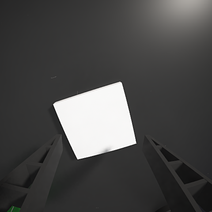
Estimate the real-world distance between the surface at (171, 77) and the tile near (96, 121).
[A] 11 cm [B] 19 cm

[A]

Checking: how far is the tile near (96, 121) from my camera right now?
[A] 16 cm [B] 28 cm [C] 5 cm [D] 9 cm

[A]

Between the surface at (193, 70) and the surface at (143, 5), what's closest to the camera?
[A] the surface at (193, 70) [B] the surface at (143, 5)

[B]

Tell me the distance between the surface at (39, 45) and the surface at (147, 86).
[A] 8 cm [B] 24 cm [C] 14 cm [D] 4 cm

[C]

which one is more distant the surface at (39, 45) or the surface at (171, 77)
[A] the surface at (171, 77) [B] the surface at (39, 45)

[A]

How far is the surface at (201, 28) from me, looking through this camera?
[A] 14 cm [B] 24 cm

[A]

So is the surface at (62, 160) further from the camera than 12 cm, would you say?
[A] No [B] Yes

[B]

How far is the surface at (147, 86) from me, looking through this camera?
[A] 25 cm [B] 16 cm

[B]

